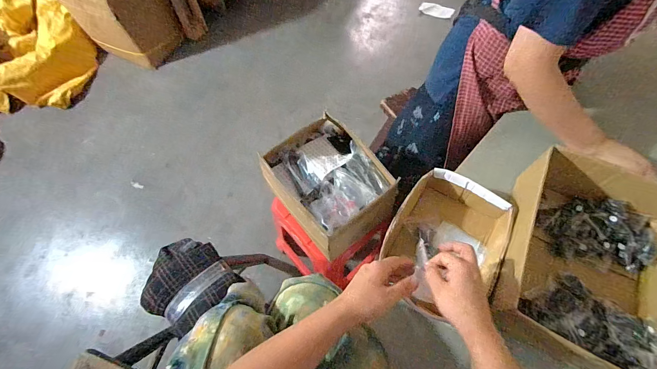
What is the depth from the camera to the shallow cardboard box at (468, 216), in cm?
56.5
